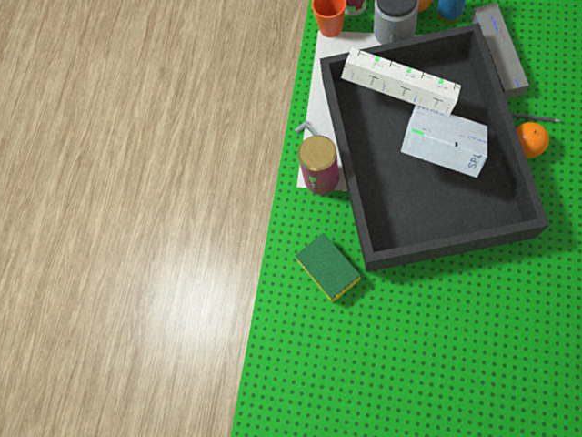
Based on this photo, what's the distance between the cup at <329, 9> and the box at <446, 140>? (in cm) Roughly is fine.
40 centimetres

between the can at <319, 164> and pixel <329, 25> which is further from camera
pixel <329, 25>

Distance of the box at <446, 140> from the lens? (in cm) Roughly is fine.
96 centimetres

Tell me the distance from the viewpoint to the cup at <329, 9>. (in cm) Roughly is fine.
117 centimetres

